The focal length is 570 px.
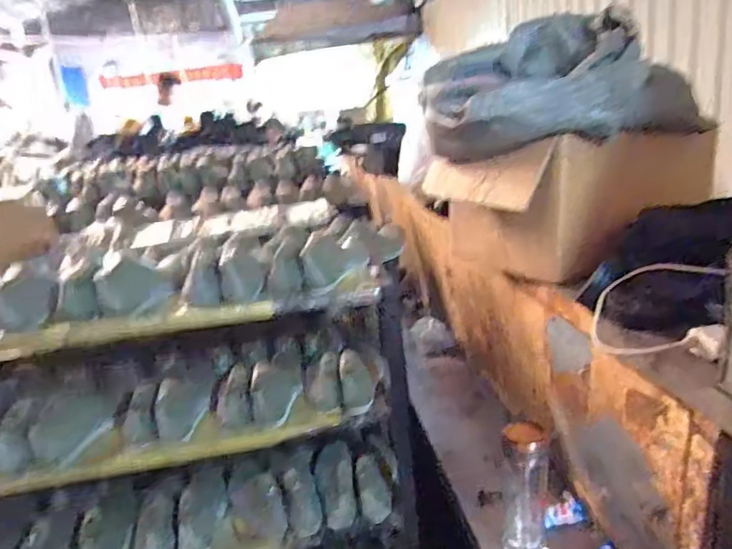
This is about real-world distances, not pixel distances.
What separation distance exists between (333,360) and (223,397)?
0.197 metres

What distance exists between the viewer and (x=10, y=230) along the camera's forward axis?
1.323 meters

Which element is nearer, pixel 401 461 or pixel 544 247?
pixel 544 247

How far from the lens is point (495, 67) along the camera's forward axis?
101.8 centimetres

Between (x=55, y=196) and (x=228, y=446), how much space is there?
4.542ft

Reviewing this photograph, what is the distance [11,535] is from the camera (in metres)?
1.007

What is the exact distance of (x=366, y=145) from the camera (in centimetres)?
253.2

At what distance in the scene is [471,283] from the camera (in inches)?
54.47

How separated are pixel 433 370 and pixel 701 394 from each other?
2.681 ft

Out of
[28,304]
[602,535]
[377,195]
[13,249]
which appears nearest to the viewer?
[602,535]

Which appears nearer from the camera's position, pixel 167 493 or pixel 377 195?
pixel 167 493

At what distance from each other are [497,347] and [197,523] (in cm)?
68.7

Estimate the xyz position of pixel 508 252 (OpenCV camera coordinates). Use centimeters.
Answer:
(27.0, -4.1, 104.1)

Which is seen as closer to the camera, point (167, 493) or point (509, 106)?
point (509, 106)

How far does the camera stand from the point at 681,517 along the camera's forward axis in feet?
2.116

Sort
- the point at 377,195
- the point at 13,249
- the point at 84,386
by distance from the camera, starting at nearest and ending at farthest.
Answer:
the point at 84,386 < the point at 13,249 < the point at 377,195

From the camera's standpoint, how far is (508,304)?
3.716ft

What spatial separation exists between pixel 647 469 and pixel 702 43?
529 mm

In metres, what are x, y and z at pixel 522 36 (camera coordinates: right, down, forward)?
(0.292, -0.439, 1.039)

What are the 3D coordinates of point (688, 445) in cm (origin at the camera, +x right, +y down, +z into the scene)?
(37.4, 19.8, 61.7)

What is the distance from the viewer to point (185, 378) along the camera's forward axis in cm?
125.3

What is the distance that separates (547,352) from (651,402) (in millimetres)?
300

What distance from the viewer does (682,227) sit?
717 mm
